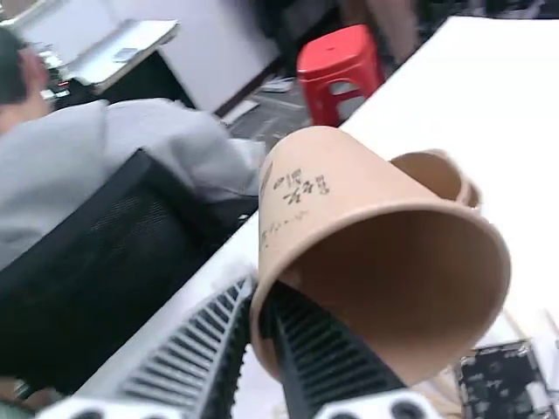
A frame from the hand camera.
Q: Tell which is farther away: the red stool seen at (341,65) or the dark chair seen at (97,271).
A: the red stool
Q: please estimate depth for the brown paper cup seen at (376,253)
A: about 0.174 meters
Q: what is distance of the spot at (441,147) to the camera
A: about 0.507 meters
